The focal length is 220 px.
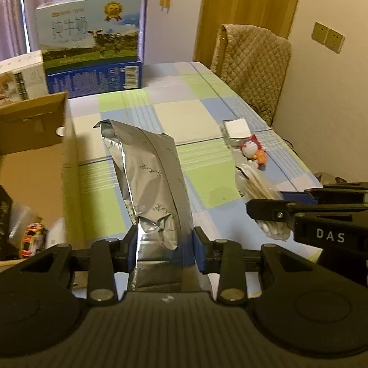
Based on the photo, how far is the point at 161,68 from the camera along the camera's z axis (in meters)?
0.74

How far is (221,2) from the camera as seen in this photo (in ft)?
2.09

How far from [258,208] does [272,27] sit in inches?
40.10

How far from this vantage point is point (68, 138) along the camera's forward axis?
1.036ft

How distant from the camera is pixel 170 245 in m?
0.12

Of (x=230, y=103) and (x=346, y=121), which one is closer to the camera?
(x=230, y=103)

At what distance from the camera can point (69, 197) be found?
253mm

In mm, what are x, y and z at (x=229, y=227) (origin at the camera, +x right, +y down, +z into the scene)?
(81, 77, 383)

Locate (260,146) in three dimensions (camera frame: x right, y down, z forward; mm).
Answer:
(173, -82, 477)

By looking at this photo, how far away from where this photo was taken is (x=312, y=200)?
0.593ft

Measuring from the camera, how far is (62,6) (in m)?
0.35

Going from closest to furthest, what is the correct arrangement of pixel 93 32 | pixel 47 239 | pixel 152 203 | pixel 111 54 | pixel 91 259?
pixel 91 259 < pixel 152 203 < pixel 47 239 < pixel 93 32 < pixel 111 54

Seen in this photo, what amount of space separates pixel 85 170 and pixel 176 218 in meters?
0.35

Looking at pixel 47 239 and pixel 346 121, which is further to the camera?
pixel 346 121

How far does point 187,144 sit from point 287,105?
0.82 meters

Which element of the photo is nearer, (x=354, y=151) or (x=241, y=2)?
(x=241, y=2)

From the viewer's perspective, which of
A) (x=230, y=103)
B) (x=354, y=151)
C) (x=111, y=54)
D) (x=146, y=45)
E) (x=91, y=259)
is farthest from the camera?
(x=146, y=45)

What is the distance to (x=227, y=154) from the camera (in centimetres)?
50.3

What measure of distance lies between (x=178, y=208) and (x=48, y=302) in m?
0.09

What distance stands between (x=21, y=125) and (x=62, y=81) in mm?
220

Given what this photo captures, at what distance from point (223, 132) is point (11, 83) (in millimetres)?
600

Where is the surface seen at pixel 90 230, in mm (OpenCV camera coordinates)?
(-151, 78, 340)

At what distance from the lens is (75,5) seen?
0.36 metres
